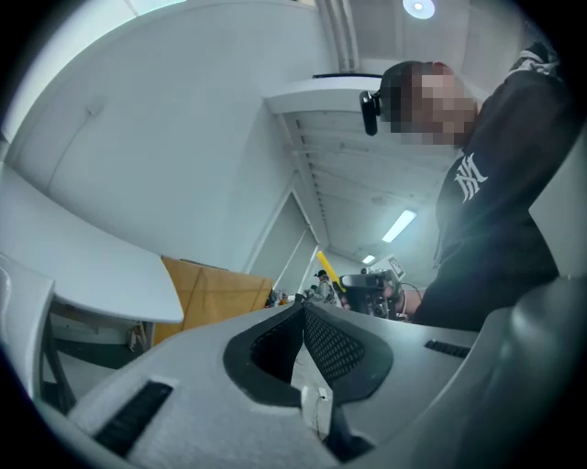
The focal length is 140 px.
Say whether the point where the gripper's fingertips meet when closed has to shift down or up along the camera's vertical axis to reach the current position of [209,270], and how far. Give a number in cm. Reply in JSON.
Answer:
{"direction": "down", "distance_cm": 28.7}

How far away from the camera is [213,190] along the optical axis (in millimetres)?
1027

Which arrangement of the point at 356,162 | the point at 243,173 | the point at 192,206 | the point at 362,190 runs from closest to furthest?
the point at 192,206 < the point at 243,173 < the point at 356,162 < the point at 362,190

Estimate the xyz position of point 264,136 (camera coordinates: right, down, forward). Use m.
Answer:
(-0.330, -1.021, 1.261)

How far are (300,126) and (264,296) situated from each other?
8.533ft

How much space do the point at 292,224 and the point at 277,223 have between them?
0.525m

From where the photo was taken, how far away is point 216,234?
1.205m

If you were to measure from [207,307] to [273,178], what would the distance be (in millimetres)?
1636

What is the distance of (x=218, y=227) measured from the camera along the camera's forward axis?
120.2 cm

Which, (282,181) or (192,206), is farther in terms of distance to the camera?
(282,181)

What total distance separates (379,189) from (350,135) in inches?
34.61

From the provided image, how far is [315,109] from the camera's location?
3.215 ft

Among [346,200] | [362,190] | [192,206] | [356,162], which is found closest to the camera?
[192,206]

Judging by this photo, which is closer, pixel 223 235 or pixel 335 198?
pixel 223 235

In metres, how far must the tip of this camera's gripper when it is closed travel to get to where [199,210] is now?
1.193

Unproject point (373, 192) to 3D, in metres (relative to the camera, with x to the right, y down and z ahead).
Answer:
(1.162, -0.619, 1.876)

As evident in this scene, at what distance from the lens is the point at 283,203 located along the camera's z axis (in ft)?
6.395

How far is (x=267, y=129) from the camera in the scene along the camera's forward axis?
1.246 meters

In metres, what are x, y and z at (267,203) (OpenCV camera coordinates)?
(-0.363, -0.383, 1.707)

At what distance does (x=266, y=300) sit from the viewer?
2.344 meters

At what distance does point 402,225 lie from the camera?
5.945ft

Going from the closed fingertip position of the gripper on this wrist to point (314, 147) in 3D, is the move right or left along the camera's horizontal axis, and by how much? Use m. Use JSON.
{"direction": "right", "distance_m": 0.228}

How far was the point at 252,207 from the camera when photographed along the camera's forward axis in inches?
59.39

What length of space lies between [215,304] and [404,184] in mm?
2640

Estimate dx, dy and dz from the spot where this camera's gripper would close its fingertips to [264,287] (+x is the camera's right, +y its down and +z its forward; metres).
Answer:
(-0.530, 0.831, 2.070)

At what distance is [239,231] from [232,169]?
2.125 feet
